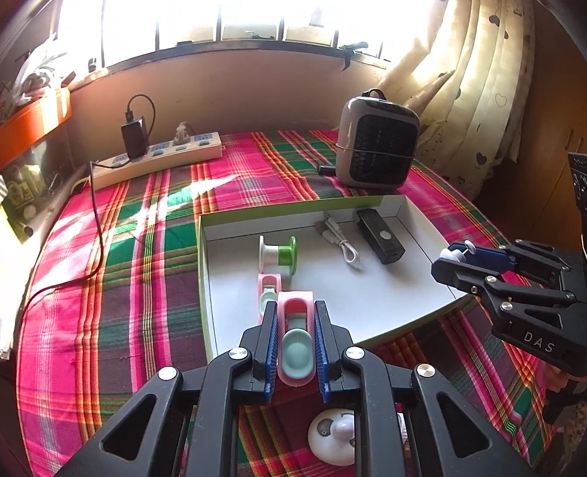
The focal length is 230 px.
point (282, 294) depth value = 12 cm
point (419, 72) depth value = 42 cm
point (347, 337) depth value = 9 cm
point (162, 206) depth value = 27 cm
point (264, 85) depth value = 45 cm
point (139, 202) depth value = 27 cm
